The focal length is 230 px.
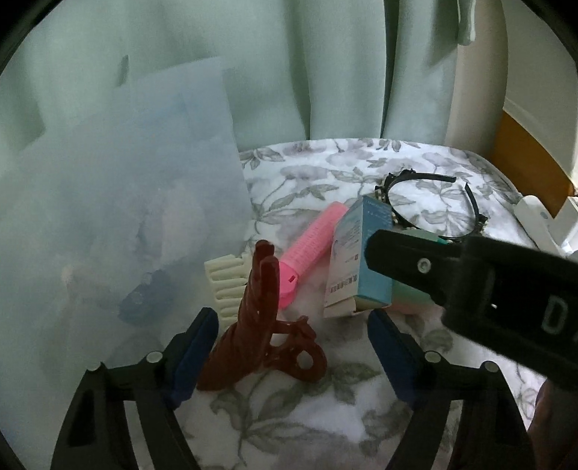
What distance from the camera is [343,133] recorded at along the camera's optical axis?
319 mm

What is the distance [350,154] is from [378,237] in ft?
0.84

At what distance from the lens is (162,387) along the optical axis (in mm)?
54

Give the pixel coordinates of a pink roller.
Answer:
(311, 248)

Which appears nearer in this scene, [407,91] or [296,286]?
[296,286]

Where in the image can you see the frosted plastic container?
(125, 225)

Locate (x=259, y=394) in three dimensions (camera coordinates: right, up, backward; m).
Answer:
(-0.020, -0.105, -0.123)

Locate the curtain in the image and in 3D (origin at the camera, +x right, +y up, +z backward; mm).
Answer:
[255, 62], at (-46, 239, -245)

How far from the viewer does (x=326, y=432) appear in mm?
99

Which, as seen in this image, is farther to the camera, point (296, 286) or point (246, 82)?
point (246, 82)

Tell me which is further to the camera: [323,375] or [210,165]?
[210,165]

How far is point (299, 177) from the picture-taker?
0.29 metres

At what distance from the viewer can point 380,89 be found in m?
0.25

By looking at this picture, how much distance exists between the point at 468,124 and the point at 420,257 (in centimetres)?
39.8

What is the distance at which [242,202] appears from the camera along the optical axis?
0.742ft

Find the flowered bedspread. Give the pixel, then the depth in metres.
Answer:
(300, 422), 0.106 metres

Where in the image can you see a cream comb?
(225, 281)

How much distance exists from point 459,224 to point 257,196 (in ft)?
0.78

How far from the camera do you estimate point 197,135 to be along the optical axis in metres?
0.13

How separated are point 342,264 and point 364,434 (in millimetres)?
114

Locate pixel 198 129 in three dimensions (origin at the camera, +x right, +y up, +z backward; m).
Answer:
(-0.057, 0.068, -0.126)

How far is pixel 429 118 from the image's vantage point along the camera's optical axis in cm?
28.4
